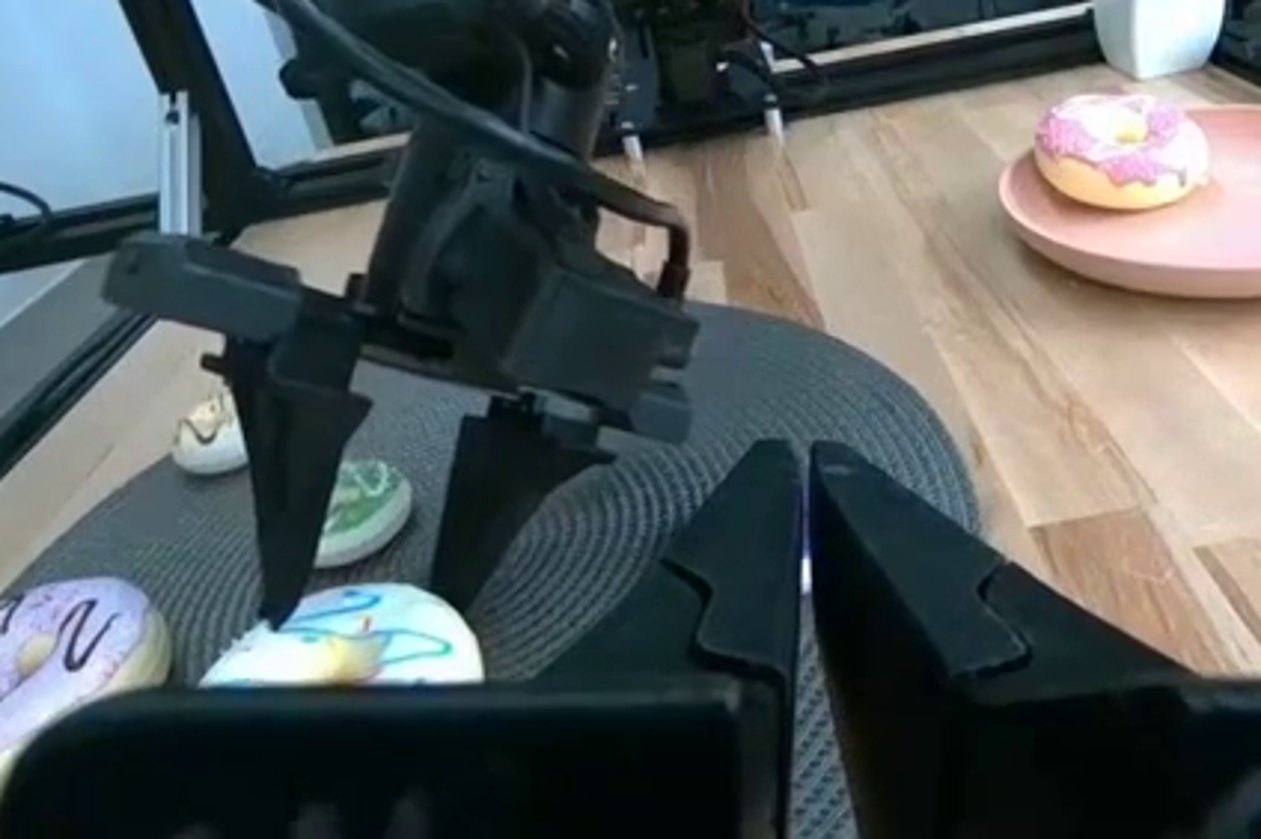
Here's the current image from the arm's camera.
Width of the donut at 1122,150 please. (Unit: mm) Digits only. 83
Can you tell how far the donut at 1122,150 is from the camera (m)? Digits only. 0.478
